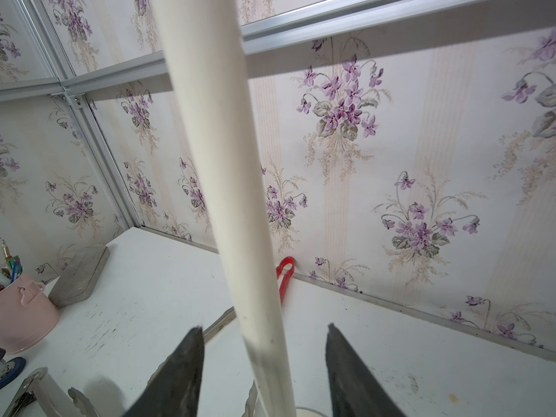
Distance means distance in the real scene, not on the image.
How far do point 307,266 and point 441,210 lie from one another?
9.84 inches

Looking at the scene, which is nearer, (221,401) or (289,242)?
(221,401)

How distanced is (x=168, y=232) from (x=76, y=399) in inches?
16.50

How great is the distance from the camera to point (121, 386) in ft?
1.07

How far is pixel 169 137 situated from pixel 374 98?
412 mm

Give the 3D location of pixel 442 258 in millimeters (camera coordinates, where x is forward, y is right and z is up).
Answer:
(371, 245, -70)

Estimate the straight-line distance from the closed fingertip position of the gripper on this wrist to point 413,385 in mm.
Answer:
311

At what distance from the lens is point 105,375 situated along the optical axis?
34.1 cm

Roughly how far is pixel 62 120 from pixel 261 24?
0.58 metres

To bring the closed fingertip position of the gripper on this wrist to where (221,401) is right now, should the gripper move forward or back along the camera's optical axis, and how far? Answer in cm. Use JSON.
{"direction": "forward", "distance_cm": 20.8}

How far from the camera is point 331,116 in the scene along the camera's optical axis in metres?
0.35

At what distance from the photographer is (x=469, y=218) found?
1.089 ft

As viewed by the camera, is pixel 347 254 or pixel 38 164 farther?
pixel 38 164

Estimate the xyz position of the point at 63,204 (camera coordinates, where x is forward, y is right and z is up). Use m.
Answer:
(0.574, -0.564, 0.009)

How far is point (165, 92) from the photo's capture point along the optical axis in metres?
0.45

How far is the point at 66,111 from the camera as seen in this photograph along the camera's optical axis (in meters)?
0.55

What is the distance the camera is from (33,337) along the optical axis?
39.0cm

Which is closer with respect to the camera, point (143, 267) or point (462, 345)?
point (462, 345)

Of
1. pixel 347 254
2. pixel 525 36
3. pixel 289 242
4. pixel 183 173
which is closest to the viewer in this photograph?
pixel 525 36

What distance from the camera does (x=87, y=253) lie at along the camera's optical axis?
1.796 ft

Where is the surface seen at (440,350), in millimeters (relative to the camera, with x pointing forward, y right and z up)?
(336, 219, -180)

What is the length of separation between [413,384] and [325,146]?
0.32 meters

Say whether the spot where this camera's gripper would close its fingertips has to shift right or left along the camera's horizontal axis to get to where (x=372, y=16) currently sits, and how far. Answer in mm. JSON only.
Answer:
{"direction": "right", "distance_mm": 98}

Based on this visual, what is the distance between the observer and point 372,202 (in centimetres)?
38.4

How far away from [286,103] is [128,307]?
1.516 ft

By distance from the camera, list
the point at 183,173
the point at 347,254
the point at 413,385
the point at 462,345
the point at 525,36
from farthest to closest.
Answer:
the point at 183,173, the point at 347,254, the point at 462,345, the point at 413,385, the point at 525,36

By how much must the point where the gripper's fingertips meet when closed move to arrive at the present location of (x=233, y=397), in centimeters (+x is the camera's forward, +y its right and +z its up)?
(21.1, -5.4, -18.2)
